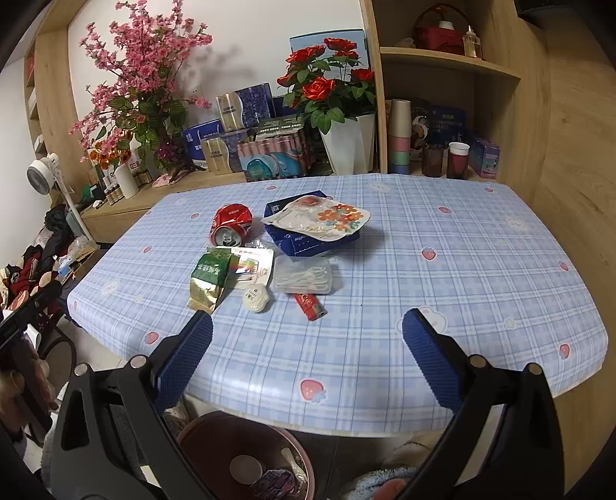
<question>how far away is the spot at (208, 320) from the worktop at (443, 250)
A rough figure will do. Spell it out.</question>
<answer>thirty-seven centimetres</answer>
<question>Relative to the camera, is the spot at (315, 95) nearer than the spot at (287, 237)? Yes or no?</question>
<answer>no</answer>
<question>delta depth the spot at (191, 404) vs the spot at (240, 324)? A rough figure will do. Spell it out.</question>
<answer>thirty-one centimetres</answer>
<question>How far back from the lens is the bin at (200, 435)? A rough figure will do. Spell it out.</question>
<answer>thirty-one centimetres</answer>
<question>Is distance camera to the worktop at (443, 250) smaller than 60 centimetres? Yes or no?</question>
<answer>yes</answer>
